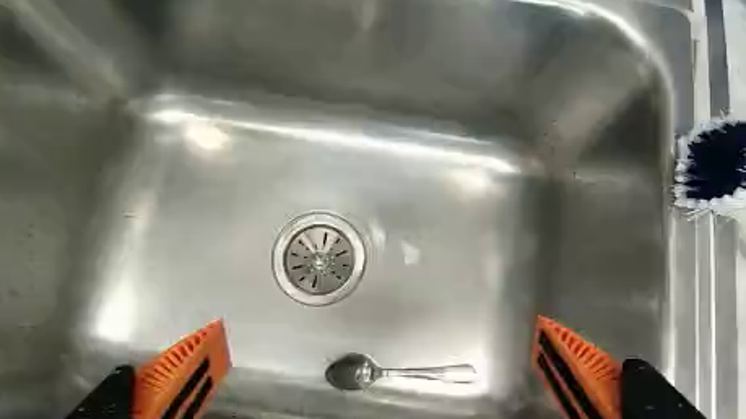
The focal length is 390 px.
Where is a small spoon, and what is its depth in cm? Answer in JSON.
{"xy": [353, 371], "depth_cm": 43.2}
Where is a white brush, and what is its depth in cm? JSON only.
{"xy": [737, 166], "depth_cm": 23.0}
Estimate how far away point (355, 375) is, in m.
0.43
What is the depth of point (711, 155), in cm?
24.6
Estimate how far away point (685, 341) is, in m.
0.25
